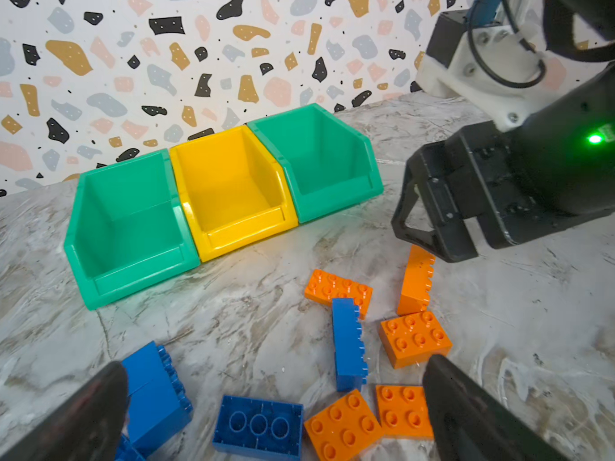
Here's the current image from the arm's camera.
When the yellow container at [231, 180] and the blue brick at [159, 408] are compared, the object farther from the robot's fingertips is the yellow container.
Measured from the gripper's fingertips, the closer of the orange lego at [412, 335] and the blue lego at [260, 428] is the blue lego.
